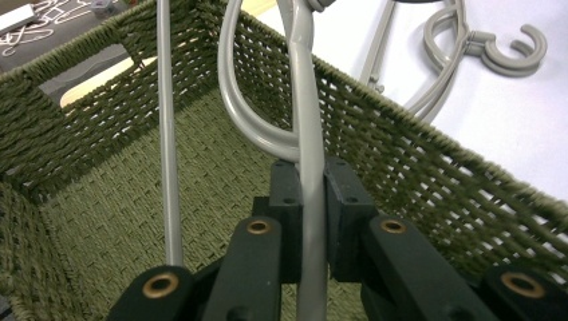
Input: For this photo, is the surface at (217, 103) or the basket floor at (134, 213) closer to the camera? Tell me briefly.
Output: The closer one is the basket floor at (134, 213).
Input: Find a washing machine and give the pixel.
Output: The camera can't see the washing machine from here.
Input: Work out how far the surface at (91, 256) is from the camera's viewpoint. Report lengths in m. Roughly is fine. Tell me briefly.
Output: Roughly 0.26 m.
